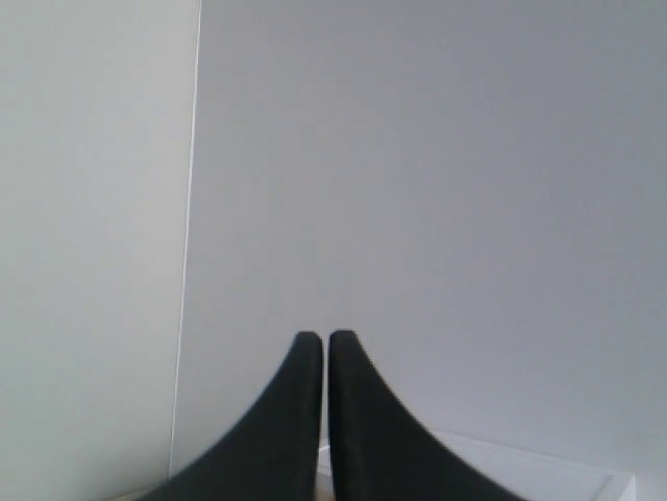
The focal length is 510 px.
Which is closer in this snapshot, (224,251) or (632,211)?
(632,211)

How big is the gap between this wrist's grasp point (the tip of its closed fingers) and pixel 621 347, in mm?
591

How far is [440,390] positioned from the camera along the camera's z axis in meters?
0.719

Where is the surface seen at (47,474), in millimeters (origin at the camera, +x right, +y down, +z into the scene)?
(-462, 399, 840)

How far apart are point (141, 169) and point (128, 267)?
176 mm

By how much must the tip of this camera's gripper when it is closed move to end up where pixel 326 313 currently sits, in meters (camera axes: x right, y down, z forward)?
(-0.009, 0.106, 0.705)

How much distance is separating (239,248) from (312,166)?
215mm

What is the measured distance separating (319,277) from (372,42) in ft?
1.222

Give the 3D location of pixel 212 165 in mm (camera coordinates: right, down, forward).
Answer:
(-227, -118, 971)

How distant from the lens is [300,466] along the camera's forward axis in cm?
6.7

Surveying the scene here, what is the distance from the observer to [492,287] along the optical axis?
2.230ft

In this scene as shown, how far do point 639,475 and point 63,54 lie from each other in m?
0.962

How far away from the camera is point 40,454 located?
828 mm

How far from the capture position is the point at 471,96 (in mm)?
694

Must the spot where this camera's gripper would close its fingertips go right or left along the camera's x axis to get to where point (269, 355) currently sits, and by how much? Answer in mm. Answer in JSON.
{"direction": "left", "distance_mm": 109}

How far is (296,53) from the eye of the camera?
85.7 cm

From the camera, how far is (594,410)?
0.614 meters

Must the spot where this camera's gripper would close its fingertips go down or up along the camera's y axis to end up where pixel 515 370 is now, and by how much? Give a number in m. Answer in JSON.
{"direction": "down", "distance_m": 0.150}

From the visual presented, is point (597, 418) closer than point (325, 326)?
Yes

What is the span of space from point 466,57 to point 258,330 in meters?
0.556

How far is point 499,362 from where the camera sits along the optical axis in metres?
0.675

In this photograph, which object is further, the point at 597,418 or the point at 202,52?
the point at 202,52

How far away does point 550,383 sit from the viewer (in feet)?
2.102

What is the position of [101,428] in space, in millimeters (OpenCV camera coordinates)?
(-404, 351, 908)

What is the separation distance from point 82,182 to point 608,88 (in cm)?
76.9
